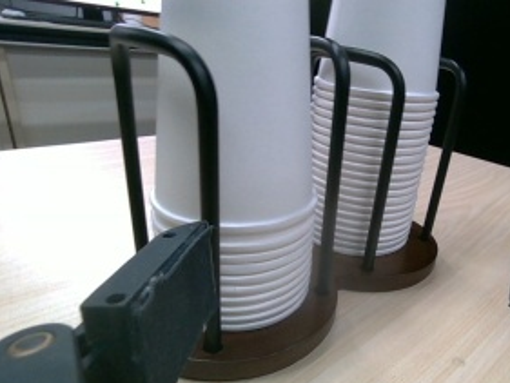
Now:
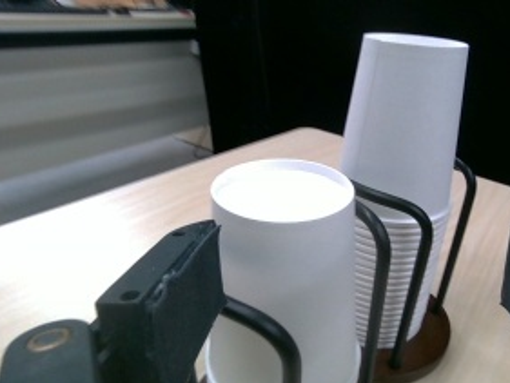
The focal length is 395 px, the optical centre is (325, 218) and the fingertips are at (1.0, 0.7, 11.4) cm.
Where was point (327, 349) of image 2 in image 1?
[281, 167]
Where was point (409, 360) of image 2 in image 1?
[384, 268]
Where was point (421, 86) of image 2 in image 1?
out of view
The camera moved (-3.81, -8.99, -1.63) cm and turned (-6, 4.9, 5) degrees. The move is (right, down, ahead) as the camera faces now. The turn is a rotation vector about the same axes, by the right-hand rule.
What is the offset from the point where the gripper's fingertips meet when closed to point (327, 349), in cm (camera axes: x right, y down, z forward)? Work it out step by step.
Same point in image 1: (281, 167)
Lens distortion: small
Without the rotation = (281, 167) rotated by (6, -4.9, -5) degrees = (239, 129)
Shift in y = 129 - 349 = -220 px
Pixels from centre = 129 - 218 = -89 px
Depth = (focal length * move down - pixels from centre * move ahead) / shift = (395 * (-8.99) - (-89) * (-1.63)) / (-220) = (-3551.05 - 145.07) / (-220) = -3696.12 / (-220) = 16.8 cm
Right of the camera = (x - centre x) * depth / focal length = (327 - 325) * 16.8 / 395 = 0.1 cm
Down from the camera = (y - centre y) * depth / focal length = (349 - 218) * 16.8 / 395 = 5.6 cm
Offset = (right, down, depth) - fingertips = (0.1, 5.6, 16.8) - (1.0, 0.7, 11.4) = (-0.9, 4.9, 5.4) cm
Would closing now pinch that exact spot? no
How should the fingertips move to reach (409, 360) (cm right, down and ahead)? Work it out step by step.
Same point in image 1: (384, 268)
Lens distortion: small
Without the rotation = (384, 268) rotated by (6, -4.9, -5) degrees = (352, 222)
Shift in y = 222 - 360 = -138 px
Pixels from centre = 222 - 218 = 4 px
Depth = (focal length * move down - pixels from centre * move ahead) / shift = (395 * (-8.99) - 4 * (-1.63)) / (-138) = (-3551.05 - (-6.52)) / (-138) = -3544.53 / (-138) = 25.7 cm
Right of the camera = (x - centre x) * depth / focal length = (409 - 325) * 25.7 / 395 = 5.5 cm
Down from the camera = (y - centre y) * depth / focal length = (360 - 218) * 25.7 / 395 = 9.2 cm
Offset = (right, down, depth) - fingertips = (5.5, 9.2, 25.7) - (1.0, 0.7, 11.4) = (4.5, 8.5, 14.3) cm
Would closing now pinch that exact spot? no
